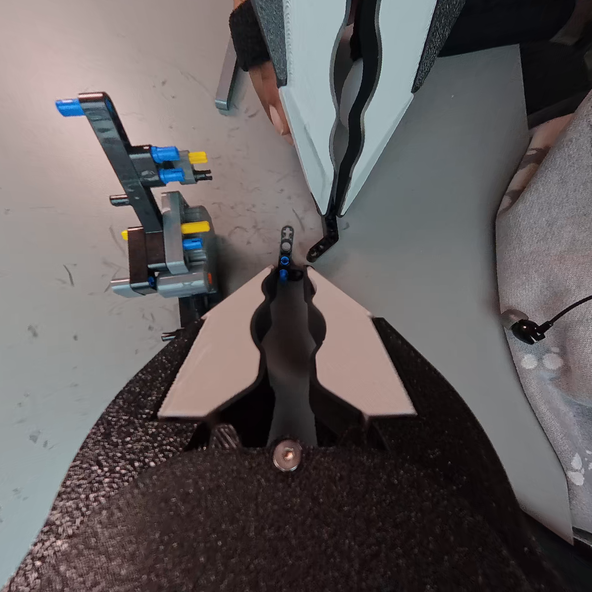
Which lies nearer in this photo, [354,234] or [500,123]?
[354,234]

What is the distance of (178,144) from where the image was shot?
0.549 feet

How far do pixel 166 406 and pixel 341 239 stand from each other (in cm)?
13.5

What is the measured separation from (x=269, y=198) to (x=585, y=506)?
0.860 feet

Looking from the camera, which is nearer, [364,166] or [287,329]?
[364,166]

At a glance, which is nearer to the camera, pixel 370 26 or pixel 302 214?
pixel 370 26

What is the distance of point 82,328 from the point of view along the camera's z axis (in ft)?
0.469

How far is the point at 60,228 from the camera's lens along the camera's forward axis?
0.152m

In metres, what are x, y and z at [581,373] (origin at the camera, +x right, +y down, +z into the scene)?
(0.142, 0.038, 0.123)

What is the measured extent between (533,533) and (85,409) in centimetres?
24.4

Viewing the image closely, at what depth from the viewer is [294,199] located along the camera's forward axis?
6.55 inches

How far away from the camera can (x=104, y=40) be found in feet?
0.579

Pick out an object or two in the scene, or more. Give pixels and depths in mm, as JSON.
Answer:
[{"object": "short black beam", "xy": [286, 240], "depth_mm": 157}, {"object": "grey beam", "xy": [229, 83], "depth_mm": 170}]

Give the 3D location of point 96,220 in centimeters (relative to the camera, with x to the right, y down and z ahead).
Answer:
(-12.4, -4.7, 15.4)

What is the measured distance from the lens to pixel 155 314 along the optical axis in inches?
5.80

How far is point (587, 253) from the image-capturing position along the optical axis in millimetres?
127

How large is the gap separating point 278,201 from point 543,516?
0.244 meters

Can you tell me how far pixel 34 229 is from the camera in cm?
15.0
